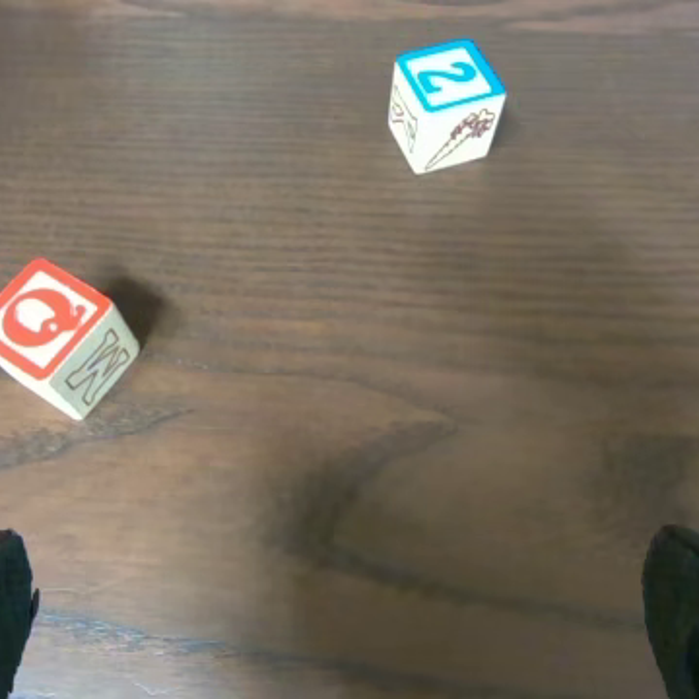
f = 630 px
Q: Listing the block located at column 51, row 331 and the cube located at column 447, row 94 by position from left to right, someone accidentally reversed the order. Which ended up last, the cube located at column 447, row 94 or the block located at column 51, row 331?
A: the block
Q: Sorting the cube located at column 447, row 94 and the block located at column 51, row 331 by pixel x in descending order, which comes first, the block located at column 51, row 331 or the cube located at column 447, row 94?
A: the cube
Q: Suppose a haze effect is added that grows stronger toward the top of the picture; which of the block located at column 51, row 331 or the cube located at column 447, row 94 looks hazier?
A: the cube
